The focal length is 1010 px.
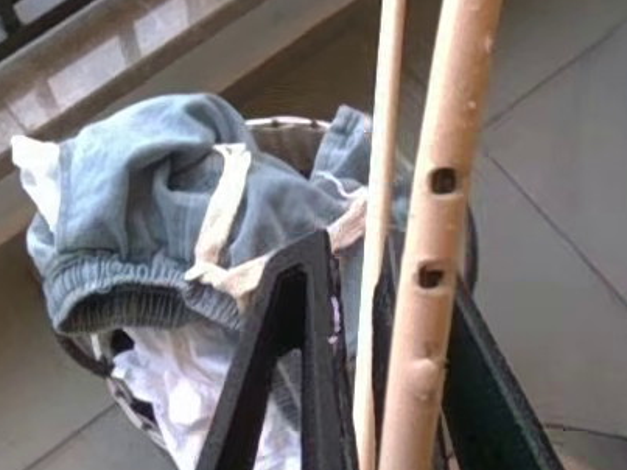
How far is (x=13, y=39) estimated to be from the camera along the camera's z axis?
112.6cm

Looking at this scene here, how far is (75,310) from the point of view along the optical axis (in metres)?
0.90

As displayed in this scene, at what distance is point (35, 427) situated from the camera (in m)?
1.30

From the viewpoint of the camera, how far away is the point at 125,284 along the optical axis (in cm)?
88.1

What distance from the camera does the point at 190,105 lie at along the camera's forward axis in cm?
98.2

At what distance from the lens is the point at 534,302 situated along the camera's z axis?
138.2 centimetres

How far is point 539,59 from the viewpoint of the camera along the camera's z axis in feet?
4.96

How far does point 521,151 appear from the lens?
145.9 cm

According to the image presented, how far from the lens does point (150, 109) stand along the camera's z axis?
99.2cm
